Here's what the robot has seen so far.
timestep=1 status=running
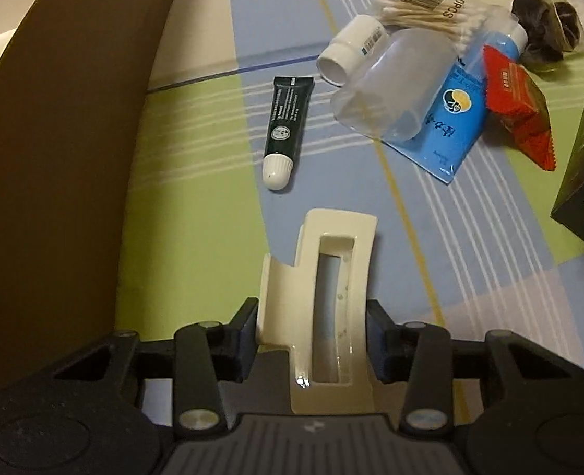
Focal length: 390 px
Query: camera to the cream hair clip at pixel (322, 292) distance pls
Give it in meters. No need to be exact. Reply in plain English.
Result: From the lens, the cream hair clip at pixel (322, 292) is about 0.16 m away.
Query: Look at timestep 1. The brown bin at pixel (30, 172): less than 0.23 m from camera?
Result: yes
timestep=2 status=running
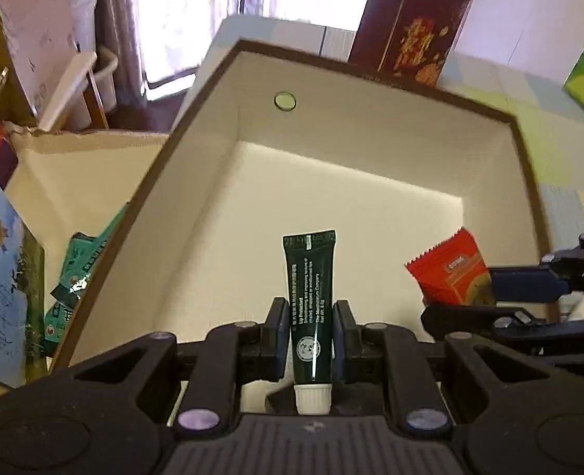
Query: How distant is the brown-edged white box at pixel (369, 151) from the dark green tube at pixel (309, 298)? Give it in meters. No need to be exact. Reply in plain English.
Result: Taking depth into account, the dark green tube at pixel (309, 298) and the brown-edged white box at pixel (369, 151) are 0.24 m apart.
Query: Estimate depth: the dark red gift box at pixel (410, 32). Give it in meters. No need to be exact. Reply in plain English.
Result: The depth of the dark red gift box at pixel (410, 32) is 0.37 m.
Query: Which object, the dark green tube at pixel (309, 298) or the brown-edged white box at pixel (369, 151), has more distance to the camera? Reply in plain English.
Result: From the camera's viewpoint, the farther of the dark green tube at pixel (309, 298) and the brown-edged white box at pixel (369, 151) is the brown-edged white box.
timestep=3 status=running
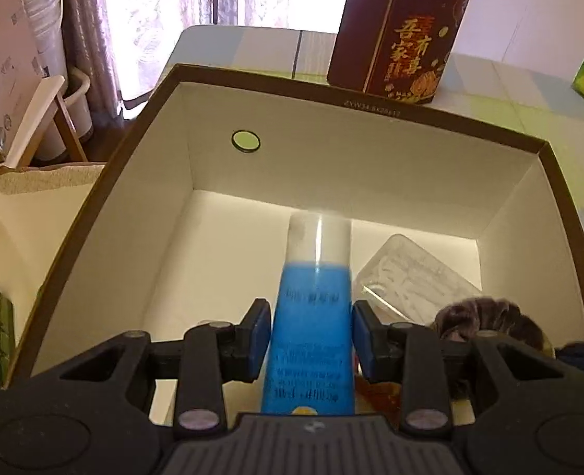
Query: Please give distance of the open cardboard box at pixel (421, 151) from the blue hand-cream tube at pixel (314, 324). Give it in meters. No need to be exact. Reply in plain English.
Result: Going straight from the open cardboard box at pixel (421, 151) to the blue hand-cream tube at pixel (314, 324) covers 0.15 m.
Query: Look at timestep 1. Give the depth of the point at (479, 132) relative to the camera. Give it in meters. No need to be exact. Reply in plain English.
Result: The distance between the camera and the point at (479, 132) comes out to 0.21 m.
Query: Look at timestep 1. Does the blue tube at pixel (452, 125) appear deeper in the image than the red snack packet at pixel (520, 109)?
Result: yes
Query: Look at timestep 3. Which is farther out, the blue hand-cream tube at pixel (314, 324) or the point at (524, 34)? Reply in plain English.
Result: Seen from the camera, of the blue hand-cream tube at pixel (314, 324) and the point at (524, 34) the further one is the point at (524, 34).
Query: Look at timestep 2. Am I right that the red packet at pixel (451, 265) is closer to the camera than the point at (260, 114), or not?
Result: yes
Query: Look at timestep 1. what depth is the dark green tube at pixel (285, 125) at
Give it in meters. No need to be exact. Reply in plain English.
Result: From the lens, the dark green tube at pixel (285, 125) is about 0.21 m away.
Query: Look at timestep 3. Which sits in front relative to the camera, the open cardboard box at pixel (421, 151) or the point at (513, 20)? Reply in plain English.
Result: Comparing the open cardboard box at pixel (421, 151) with the point at (513, 20), the nearer to the camera is the open cardboard box at pixel (421, 151).
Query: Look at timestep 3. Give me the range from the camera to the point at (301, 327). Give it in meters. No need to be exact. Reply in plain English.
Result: In camera coordinates, the point at (301, 327) has a depth of 0.14 m.
